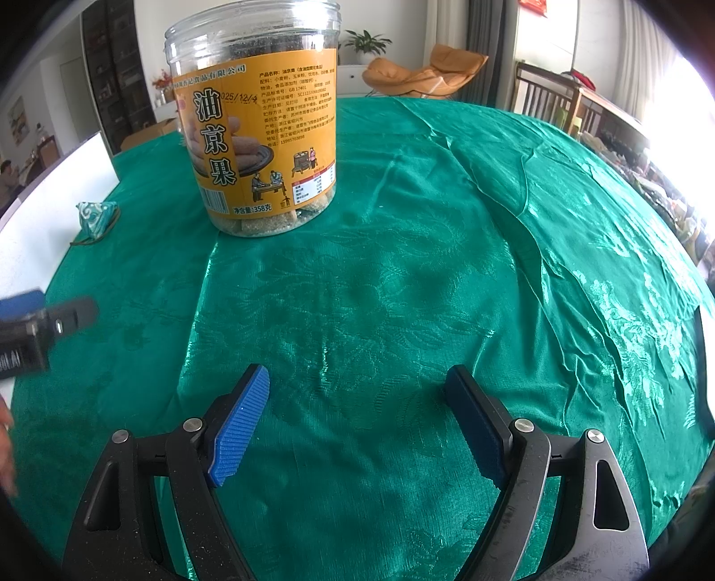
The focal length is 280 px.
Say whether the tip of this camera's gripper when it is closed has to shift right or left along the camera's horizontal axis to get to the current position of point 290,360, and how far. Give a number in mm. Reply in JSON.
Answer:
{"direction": "left", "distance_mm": 31}

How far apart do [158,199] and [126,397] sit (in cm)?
20.7

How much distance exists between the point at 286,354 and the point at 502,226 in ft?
0.582

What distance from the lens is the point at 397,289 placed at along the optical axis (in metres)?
0.151

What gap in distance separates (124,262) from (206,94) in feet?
0.518

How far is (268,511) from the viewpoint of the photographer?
3.29 inches

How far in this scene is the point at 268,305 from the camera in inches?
5.79

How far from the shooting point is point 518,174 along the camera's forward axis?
24.6cm

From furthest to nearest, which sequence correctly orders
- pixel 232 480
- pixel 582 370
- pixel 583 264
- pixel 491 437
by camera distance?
pixel 583 264 → pixel 582 370 → pixel 232 480 → pixel 491 437

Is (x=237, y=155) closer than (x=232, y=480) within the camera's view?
No

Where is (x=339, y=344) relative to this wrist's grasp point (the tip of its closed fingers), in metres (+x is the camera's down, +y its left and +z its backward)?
(-0.014, 0.008, -0.003)

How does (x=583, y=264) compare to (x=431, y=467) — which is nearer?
(x=431, y=467)

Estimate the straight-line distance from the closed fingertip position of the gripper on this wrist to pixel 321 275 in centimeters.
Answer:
6.0

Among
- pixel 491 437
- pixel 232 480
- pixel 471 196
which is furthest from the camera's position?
pixel 471 196

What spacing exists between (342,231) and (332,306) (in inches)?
2.39

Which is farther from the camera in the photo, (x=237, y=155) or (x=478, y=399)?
(x=237, y=155)

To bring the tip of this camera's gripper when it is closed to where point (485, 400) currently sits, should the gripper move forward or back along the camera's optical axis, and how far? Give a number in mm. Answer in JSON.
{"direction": "back", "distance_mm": 47}

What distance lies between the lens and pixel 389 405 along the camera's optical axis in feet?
0.370

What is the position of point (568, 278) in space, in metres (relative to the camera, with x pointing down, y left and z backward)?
(-0.013, -0.153, -0.154)

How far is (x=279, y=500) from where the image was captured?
8.7cm

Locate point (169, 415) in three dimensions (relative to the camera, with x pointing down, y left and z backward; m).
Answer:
(0.059, 0.092, -0.106)

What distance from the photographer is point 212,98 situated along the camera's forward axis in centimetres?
10.2

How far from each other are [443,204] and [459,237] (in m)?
0.041

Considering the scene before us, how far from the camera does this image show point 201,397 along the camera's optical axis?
113mm

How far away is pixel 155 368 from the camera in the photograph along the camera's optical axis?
12.1 cm

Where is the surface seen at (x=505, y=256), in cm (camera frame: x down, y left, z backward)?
(-2.8, -10.3, -16.6)

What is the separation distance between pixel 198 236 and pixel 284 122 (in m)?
0.113
